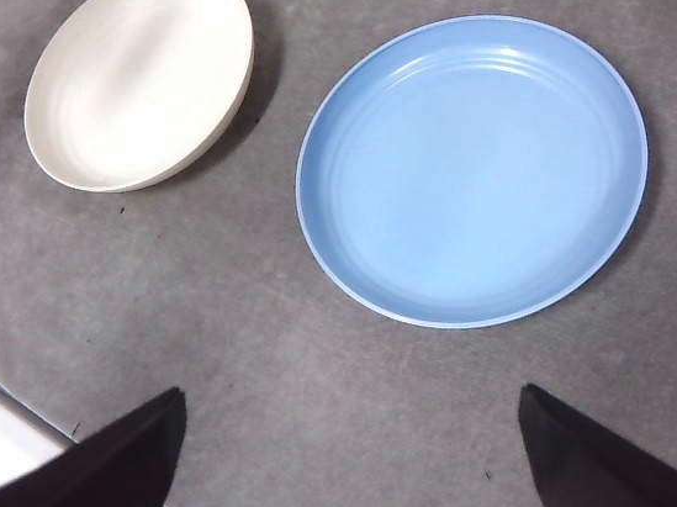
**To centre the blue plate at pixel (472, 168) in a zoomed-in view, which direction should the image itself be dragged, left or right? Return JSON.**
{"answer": "left"}

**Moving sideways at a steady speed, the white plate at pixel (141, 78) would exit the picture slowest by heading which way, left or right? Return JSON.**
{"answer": "right"}

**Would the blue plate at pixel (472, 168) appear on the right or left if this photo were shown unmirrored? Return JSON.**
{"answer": "right"}

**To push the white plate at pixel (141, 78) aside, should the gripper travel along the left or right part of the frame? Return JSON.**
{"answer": "left"}

